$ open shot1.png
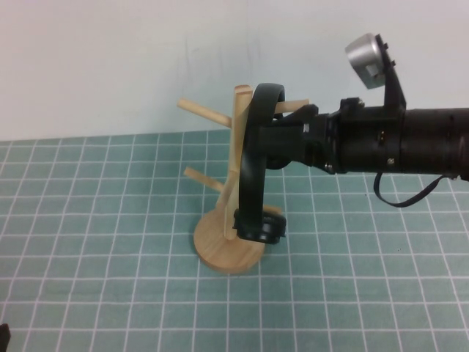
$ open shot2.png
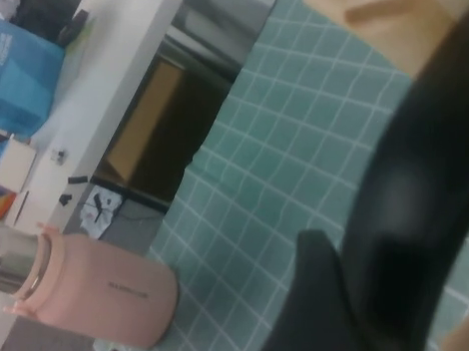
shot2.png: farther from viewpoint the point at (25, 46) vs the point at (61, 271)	the point at (25, 46)
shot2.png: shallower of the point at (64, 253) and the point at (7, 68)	the point at (64, 253)
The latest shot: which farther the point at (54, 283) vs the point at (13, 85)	the point at (13, 85)
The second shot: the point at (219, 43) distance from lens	1.24 m
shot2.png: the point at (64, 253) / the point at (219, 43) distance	0.71 m
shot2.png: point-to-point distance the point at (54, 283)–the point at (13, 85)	0.76 m
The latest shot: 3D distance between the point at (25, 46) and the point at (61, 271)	0.81 m
